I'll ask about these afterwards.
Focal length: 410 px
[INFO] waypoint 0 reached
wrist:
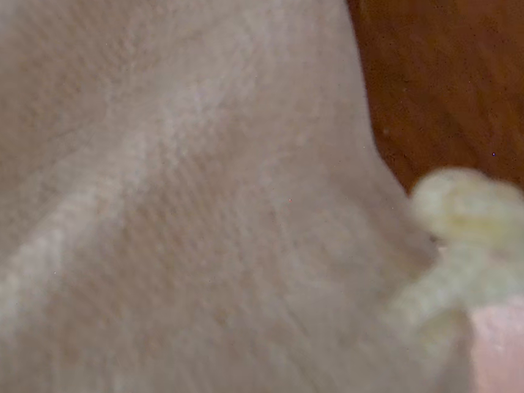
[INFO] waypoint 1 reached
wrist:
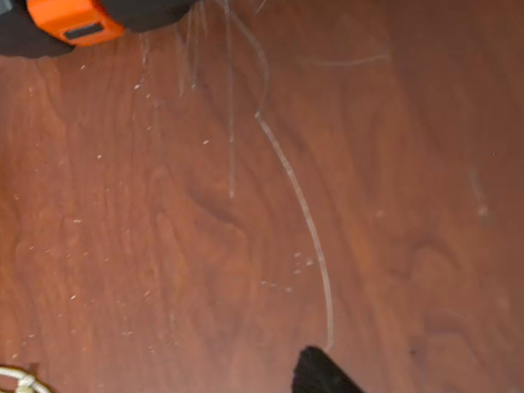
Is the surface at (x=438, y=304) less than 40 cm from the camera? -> Yes.
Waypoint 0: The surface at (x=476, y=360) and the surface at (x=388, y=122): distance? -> Approximately 5.8 cm.
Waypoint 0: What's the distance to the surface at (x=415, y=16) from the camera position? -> Approximately 9.1 cm.
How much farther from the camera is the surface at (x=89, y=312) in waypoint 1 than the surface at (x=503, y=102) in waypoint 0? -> 14.1 cm.
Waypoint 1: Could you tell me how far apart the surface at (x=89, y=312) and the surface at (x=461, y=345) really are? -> Approximately 18.0 cm.
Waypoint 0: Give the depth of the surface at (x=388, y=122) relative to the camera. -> Approximately 10.2 cm.
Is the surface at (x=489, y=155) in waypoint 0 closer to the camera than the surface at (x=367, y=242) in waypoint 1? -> Yes.
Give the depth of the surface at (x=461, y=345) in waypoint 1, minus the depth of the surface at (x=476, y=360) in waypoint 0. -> 9.3 cm.
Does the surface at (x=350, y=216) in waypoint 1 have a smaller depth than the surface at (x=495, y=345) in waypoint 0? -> No.
